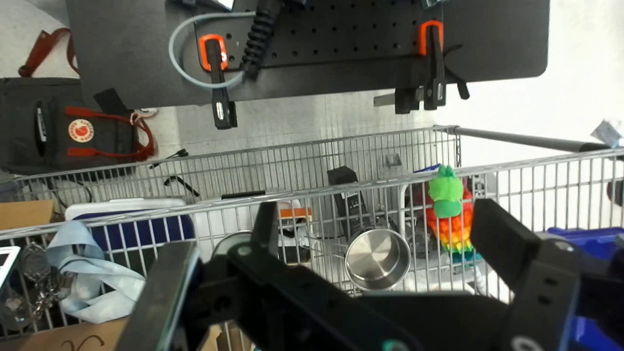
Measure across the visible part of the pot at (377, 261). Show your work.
Real size ~ 9.9 cm
Edges: (344, 259), (409, 259)
Size in the image = 409 - 344 = 65 px
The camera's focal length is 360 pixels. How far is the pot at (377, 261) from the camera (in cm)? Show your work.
Distance = focal length * real size / size in the image = 360 * 9.9 / 65 = 54.8 cm
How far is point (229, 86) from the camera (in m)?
0.444
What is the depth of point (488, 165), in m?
0.566
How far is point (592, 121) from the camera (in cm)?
134.9
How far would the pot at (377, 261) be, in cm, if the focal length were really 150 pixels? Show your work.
Distance = focal length * real size / size in the image = 150 * 9.9 / 65 = 22.8 cm
